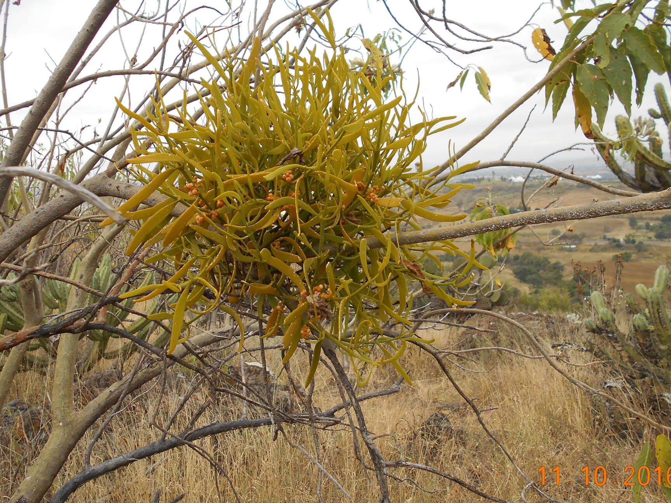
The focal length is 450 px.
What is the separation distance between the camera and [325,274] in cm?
72

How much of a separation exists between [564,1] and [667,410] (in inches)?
141

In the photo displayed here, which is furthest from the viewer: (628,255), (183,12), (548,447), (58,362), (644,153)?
(628,255)

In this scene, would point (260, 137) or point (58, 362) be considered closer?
point (260, 137)

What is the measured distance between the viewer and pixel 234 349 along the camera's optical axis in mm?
3313

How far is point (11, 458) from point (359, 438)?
6.29ft

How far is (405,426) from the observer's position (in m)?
3.25

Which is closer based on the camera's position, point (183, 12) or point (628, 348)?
point (183, 12)

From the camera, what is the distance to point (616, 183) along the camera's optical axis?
459cm

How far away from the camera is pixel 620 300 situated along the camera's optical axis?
17.4ft

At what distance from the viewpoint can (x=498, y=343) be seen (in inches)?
220

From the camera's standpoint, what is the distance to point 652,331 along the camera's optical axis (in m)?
4.22

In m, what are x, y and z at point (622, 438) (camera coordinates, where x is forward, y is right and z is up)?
(3.45, 2.11, -1.37)

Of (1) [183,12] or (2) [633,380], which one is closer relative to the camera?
(1) [183,12]

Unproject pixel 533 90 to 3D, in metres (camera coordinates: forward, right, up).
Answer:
(0.95, 0.42, 0.34)

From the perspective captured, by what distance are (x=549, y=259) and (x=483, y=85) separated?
12.3 m

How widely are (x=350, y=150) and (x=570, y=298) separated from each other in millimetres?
9288

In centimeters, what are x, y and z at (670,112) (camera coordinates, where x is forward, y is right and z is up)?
(493, 359, 151)

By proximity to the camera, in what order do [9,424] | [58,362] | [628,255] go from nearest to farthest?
[58,362], [9,424], [628,255]

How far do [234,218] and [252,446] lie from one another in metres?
2.44

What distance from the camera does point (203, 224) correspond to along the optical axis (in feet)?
2.08

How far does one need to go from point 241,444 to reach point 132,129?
8.31 ft

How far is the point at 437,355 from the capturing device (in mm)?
1068
